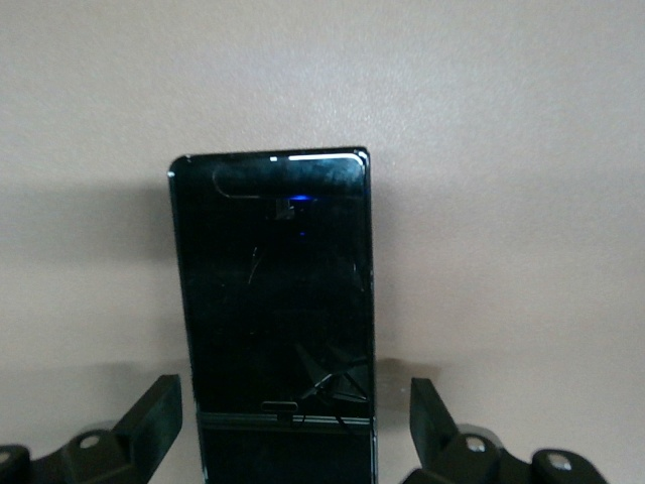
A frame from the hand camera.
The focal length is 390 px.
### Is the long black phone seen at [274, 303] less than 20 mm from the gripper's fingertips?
no

